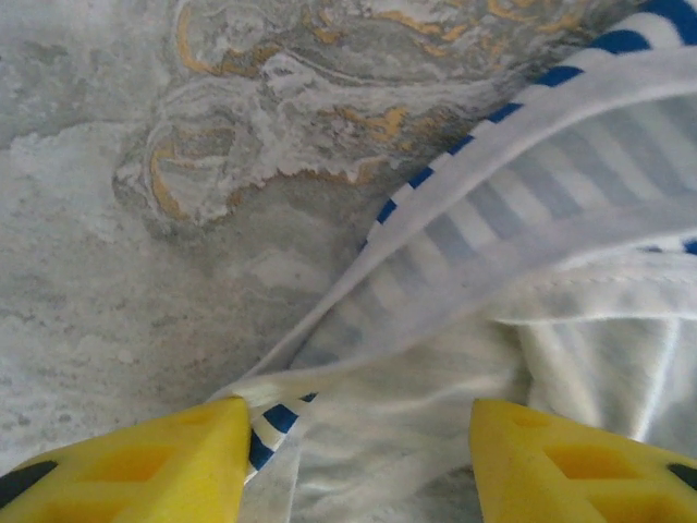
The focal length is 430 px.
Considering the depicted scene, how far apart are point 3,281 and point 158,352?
0.104 feet

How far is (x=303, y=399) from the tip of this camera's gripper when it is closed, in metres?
0.013

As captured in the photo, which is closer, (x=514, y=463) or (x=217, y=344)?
(x=514, y=463)

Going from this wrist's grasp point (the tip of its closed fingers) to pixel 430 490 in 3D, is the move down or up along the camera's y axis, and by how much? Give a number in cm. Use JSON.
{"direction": "down", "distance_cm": 2.7}

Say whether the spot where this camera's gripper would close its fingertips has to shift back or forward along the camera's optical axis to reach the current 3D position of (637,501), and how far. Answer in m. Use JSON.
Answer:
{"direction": "back", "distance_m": 0.036}

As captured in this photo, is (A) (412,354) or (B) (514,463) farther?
(A) (412,354)

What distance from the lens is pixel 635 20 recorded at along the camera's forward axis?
0.076 metres

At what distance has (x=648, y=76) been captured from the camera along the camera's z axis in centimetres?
7.2

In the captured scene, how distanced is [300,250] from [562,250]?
0.050 meters

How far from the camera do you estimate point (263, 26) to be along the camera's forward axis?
0.074 meters

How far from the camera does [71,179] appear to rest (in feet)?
0.255

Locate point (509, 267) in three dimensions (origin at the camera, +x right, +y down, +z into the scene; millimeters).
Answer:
(29, 1, 79)

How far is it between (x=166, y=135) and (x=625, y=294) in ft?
0.291

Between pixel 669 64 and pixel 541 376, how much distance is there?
6.2 centimetres

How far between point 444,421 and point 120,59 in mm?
102

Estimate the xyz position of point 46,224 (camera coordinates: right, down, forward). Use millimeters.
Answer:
(-58, -7, 80)

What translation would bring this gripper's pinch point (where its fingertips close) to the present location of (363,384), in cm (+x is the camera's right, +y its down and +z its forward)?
(0.1, -0.7, 0.5)

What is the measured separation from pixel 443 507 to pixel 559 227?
8.6 centimetres

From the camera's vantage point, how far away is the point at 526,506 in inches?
2.52

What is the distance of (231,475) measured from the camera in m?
0.081

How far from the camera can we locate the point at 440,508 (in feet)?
0.387

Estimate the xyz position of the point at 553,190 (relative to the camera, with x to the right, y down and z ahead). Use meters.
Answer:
(0.037, -0.013, 0.078)

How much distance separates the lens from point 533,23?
0.263 feet

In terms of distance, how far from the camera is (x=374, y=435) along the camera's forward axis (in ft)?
0.343
